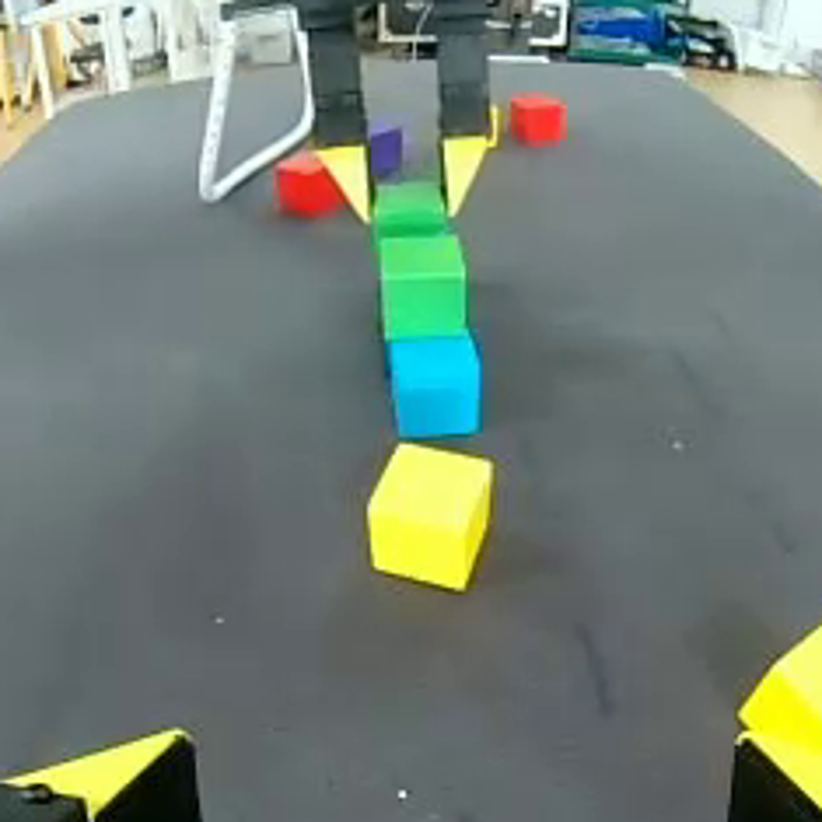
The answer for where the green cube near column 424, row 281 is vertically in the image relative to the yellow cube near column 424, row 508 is up.
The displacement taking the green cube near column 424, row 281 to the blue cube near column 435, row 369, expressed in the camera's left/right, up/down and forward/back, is 0 cm right, 3 cm down and 1 cm forward.
